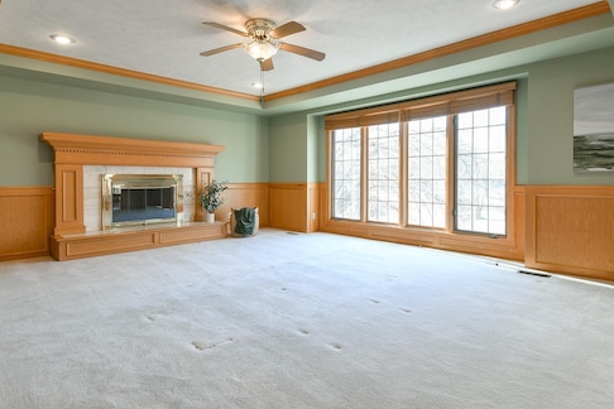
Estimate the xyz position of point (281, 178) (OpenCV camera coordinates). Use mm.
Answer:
(-549, -567, 7618)

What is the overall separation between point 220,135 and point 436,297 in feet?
16.8

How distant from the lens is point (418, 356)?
2.24 m

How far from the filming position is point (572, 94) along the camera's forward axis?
385 cm

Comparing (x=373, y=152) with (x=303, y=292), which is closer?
(x=303, y=292)

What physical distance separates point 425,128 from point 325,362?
14.6ft

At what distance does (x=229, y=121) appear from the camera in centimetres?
707

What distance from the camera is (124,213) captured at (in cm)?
574

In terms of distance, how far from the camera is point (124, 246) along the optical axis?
5332 millimetres

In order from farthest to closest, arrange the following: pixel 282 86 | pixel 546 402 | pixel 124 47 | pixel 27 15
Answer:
1. pixel 282 86
2. pixel 124 47
3. pixel 27 15
4. pixel 546 402

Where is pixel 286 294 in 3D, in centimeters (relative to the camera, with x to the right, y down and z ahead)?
(-19, 83, 341)

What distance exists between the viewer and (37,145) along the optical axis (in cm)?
500

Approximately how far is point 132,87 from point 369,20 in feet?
11.9

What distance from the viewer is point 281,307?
3.08m

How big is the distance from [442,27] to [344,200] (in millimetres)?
3944

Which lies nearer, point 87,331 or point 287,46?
point 87,331

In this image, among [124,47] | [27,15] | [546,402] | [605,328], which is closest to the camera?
[546,402]

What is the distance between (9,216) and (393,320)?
5104 millimetres

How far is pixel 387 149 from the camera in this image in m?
6.22

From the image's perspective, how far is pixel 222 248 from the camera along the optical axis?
558 cm

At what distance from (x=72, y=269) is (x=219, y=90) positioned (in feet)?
11.4

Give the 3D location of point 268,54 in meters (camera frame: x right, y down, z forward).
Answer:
(-0.39, -1.51, 3.52)
